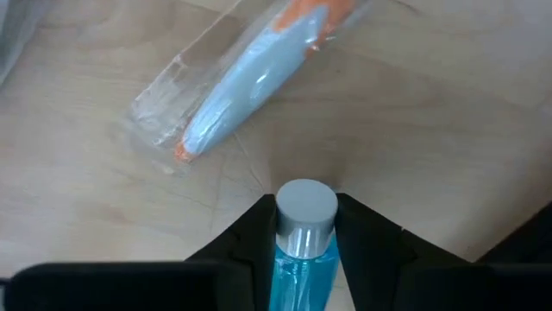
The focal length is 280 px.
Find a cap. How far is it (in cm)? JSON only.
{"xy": [305, 198], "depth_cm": 10.1}
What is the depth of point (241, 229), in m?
0.074
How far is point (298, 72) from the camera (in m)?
0.093
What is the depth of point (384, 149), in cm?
11.0
